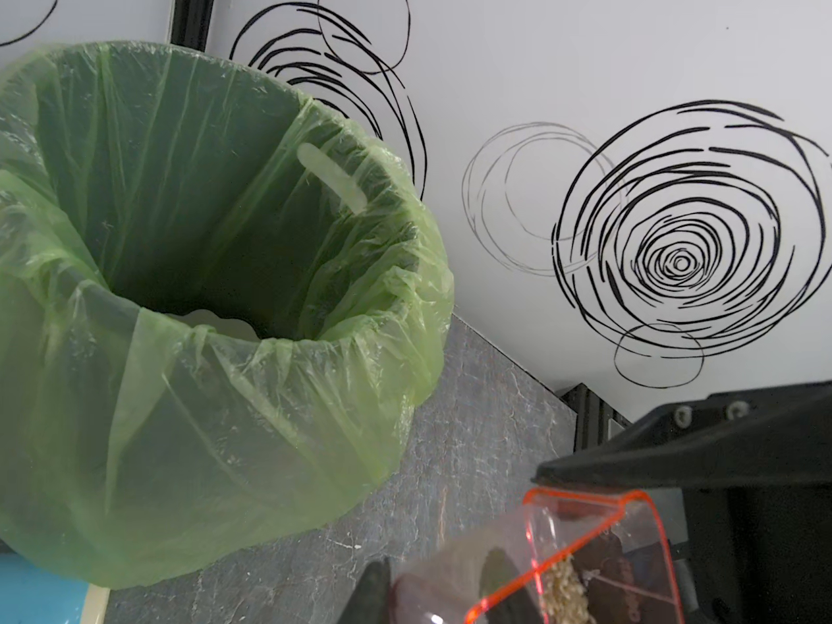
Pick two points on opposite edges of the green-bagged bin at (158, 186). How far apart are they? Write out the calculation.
Real size ≈ 26.1 cm
Edge pixels: (190, 51), (190, 570)
Size in the image = 570 - 51 = 519 px
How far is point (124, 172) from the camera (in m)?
0.263
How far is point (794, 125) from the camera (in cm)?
45.1
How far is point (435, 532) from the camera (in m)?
0.449
